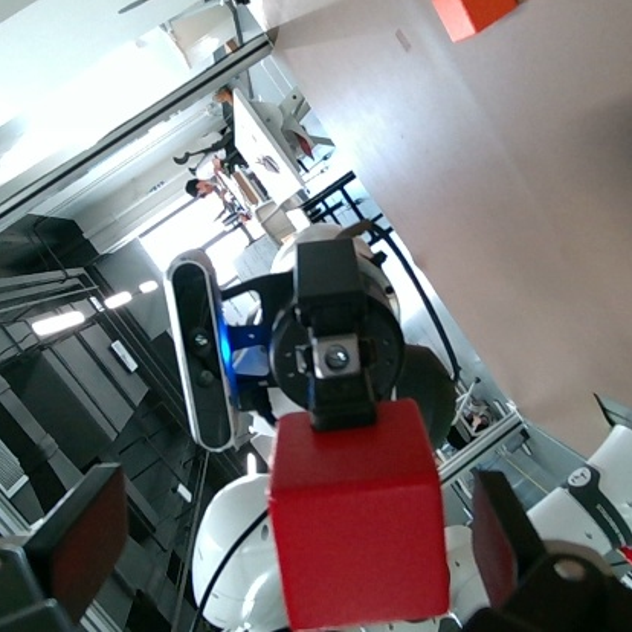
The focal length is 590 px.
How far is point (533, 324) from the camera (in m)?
1.02
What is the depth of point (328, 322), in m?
0.26
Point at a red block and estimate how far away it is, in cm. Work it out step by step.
Pixel: (356, 495)
Edge pixels: (273, 526), (441, 505)
Span in pixels = sqrt((441 - 273)**2 + (526 - 505)**2) = 169 px
Actual span ~ 6.1 cm
Depth = focal length * actual span / span in pixels = 590 * 6.1 / 169 = 21.3 cm
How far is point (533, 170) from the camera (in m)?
0.70
